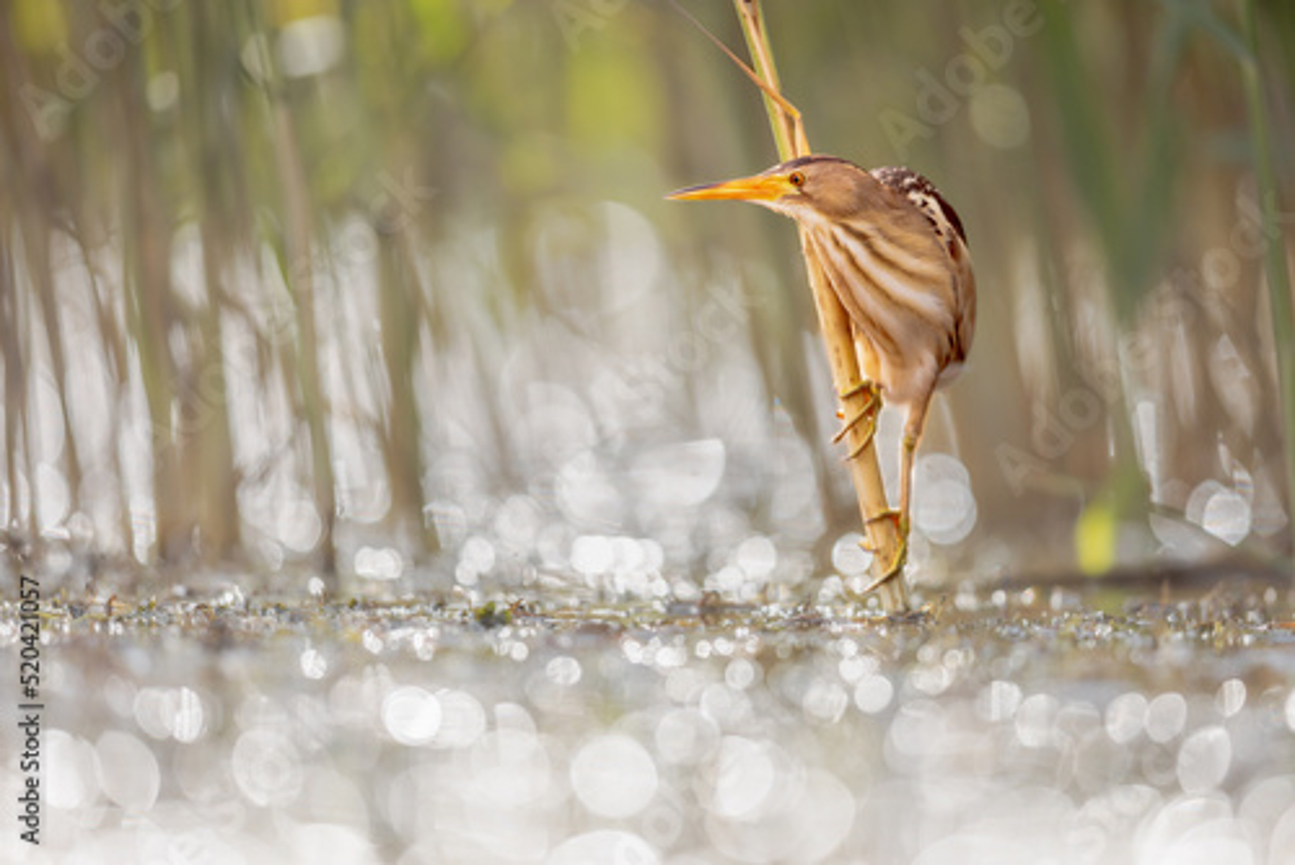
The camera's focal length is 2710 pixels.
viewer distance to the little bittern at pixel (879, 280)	1.30 metres.
